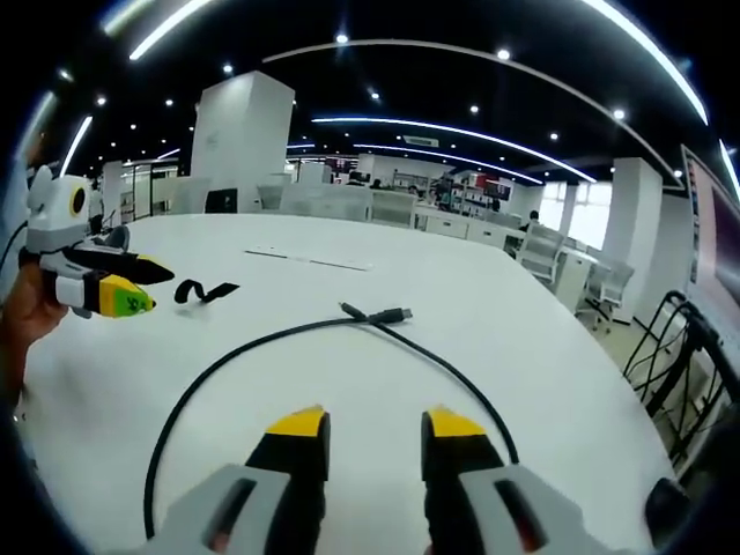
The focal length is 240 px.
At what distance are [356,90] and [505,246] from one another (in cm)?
335.2

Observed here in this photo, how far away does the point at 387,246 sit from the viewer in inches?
25.53

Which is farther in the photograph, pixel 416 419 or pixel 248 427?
pixel 416 419

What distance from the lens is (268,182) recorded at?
7.554 feet

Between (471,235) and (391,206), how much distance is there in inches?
31.47

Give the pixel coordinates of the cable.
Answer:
[220,364]

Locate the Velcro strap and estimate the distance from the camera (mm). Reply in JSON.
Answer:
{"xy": [221, 290], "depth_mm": 309}

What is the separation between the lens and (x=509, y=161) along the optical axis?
481.2cm

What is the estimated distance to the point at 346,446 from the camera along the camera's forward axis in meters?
0.136

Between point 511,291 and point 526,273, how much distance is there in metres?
0.246

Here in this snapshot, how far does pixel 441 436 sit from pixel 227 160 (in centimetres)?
317.7

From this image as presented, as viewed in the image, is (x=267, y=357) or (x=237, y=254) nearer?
(x=267, y=357)

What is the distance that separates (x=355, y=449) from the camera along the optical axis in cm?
13.5

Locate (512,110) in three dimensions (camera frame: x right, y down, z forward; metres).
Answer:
(2.207, -2.894, 2.511)

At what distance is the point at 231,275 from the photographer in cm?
36.2

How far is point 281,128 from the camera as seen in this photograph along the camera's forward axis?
2.623 metres

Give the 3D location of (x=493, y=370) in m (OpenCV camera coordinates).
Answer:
(0.125, 0.078, 0.220)

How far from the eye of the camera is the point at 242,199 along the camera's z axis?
243.0 cm

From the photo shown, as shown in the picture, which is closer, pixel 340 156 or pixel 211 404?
pixel 211 404
